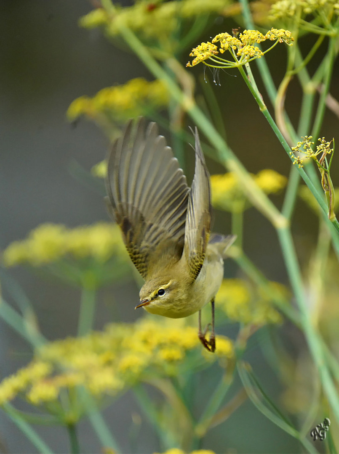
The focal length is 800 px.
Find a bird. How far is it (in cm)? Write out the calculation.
Pixel: (165, 224)
Opposite edges: (133, 120), (205, 347)
Apparent size = sqrt((205 - 133)^2 + (347 - 120)^2) = 238 px
Real size: about 10.0 cm
Distance from the camera = focal length * real size / apparent size = 800 * 10.0 / 238 = 33.6 cm
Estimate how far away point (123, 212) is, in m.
0.36
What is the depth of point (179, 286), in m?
0.32
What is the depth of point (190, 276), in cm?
32.2
